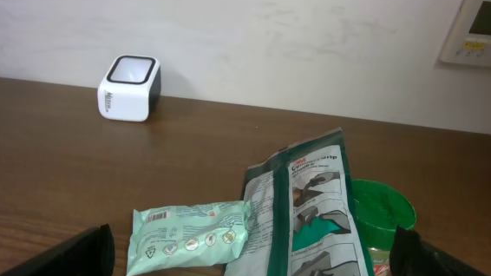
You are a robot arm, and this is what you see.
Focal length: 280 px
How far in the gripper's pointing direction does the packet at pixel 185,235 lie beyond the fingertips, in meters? approximately 0.133 meters
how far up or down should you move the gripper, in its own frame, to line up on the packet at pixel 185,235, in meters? down 0.119 meters
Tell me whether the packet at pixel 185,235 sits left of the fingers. yes
